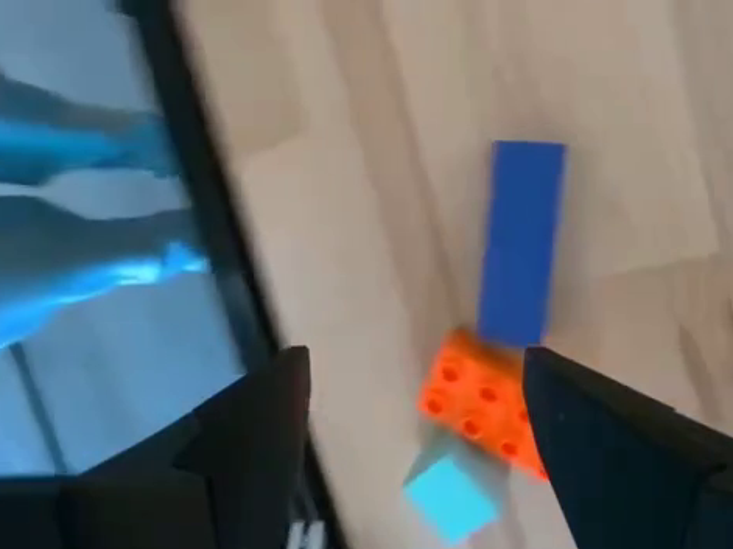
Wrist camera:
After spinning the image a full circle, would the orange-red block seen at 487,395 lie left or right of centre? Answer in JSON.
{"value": "right"}
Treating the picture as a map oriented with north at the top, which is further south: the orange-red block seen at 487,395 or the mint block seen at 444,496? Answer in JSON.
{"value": "the mint block"}
